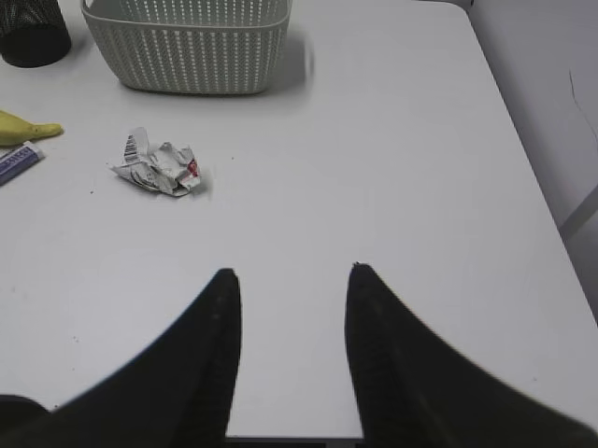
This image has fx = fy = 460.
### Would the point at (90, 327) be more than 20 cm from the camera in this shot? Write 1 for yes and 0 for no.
1

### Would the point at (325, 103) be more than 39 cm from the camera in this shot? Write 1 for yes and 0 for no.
1

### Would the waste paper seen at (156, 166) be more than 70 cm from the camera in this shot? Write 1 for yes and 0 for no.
0

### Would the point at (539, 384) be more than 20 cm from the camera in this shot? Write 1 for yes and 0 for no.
1

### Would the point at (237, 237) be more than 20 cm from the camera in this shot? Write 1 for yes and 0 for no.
1

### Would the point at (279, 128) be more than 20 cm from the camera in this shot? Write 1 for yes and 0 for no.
1

